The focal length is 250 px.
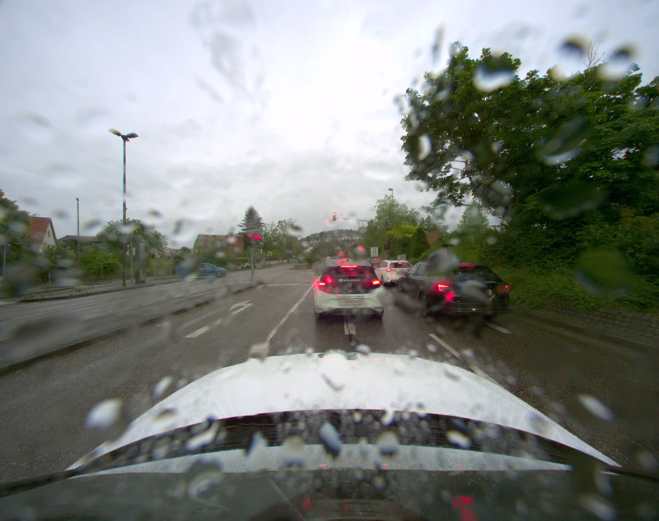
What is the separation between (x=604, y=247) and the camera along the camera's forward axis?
259 inches

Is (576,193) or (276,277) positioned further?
(276,277)

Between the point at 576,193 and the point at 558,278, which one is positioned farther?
the point at 576,193

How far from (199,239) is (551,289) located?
8133cm

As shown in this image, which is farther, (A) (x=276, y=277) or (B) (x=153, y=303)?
(A) (x=276, y=277)

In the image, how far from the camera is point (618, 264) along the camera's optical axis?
6.41 metres

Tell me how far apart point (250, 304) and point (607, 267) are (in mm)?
10448

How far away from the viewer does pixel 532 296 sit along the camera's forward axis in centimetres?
718

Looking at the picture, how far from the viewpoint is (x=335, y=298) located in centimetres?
585

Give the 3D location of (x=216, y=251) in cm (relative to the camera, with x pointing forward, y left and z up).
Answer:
(4243, 2024, 128)

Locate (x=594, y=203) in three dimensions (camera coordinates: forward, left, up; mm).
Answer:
(7931, -8377, 1749)

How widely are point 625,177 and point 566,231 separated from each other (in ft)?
6.20

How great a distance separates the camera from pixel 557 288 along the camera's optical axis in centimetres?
669

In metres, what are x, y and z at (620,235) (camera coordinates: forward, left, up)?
(6.53, -7.57, 0.60)

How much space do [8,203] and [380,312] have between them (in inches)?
1728

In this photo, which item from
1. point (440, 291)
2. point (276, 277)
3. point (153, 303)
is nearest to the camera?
point (440, 291)

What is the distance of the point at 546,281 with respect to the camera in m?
7.30

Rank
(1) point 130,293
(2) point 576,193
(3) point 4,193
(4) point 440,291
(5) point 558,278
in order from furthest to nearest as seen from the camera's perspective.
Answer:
(3) point 4,193
(1) point 130,293
(2) point 576,193
(5) point 558,278
(4) point 440,291

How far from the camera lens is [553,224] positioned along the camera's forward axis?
8.43 metres

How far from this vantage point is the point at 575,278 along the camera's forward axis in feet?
21.3

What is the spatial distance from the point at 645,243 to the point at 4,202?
4886cm

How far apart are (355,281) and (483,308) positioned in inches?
113

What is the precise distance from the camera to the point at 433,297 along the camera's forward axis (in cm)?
577
